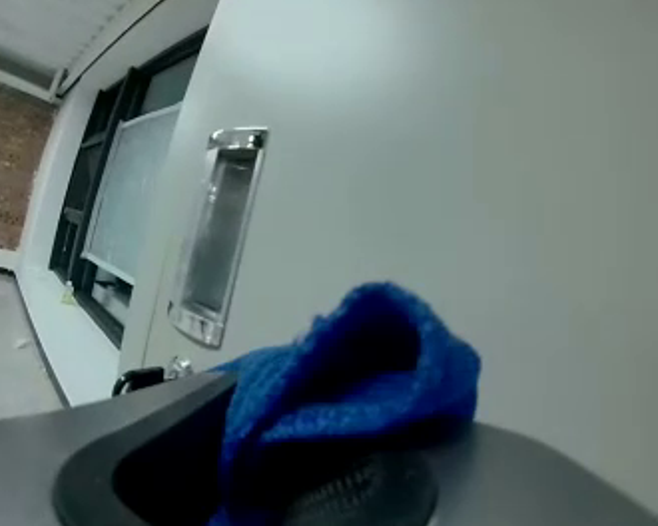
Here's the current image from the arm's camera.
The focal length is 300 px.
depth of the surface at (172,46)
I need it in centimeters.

Roughly 174.9cm.

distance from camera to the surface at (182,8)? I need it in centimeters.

Estimated at 140.0cm.

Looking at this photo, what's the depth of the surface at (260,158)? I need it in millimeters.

That's 124mm.

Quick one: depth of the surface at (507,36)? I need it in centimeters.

The surface at (507,36) sits about 8.3cm away.

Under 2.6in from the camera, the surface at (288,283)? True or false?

False

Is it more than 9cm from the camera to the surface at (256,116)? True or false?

True

